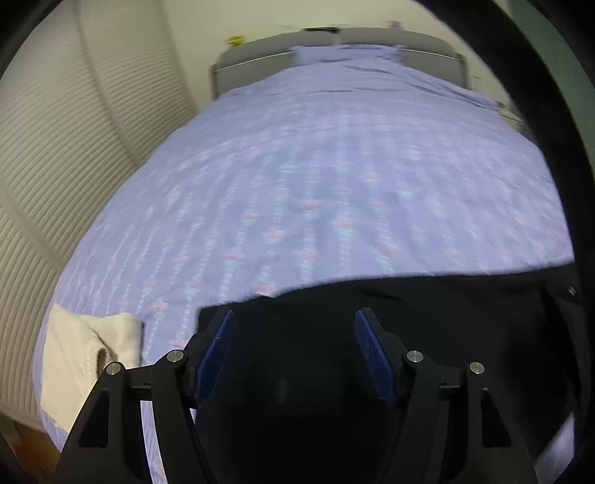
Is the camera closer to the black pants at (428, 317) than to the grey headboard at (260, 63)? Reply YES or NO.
YES.
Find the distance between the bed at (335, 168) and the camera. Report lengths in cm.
It's 38.9 cm away.
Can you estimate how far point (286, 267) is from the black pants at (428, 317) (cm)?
Just about 17.2 cm.
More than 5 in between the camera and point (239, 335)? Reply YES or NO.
YES.
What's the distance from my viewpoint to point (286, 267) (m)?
0.279 m, roughly.
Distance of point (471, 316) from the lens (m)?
About 0.187 m from the camera.
